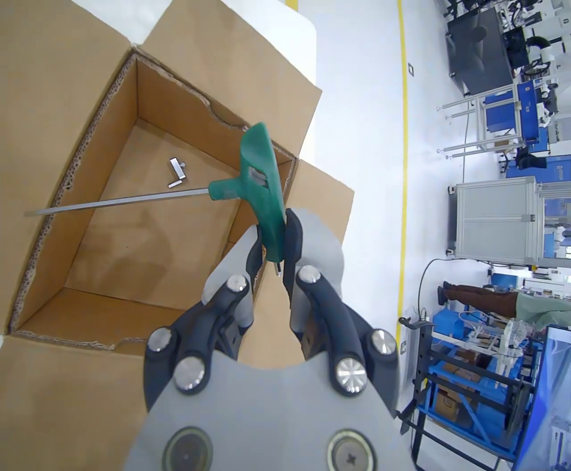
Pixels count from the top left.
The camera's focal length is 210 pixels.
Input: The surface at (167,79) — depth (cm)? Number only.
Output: 23.7
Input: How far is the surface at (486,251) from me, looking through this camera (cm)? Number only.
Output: 239.6
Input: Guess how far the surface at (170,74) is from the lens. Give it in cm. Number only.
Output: 23.2
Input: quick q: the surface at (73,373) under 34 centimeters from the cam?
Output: Yes.
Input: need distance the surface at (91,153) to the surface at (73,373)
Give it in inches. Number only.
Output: 8.4
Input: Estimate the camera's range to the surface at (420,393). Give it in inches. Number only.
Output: 85.4
